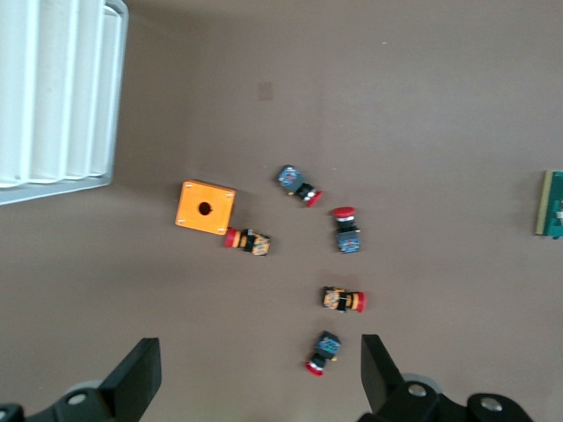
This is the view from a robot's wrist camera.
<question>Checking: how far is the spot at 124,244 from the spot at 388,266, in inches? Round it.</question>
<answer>19in.</answer>
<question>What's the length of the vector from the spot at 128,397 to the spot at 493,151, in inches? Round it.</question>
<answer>27in.</answer>
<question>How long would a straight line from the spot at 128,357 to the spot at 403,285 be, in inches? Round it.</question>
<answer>23in.</answer>
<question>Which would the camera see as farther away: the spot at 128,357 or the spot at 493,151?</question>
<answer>The spot at 493,151.</answer>
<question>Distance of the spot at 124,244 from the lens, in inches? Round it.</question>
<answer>24in.</answer>
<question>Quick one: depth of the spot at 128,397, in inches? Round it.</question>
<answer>5in.</answer>
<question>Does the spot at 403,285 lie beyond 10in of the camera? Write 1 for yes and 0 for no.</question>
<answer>1</answer>
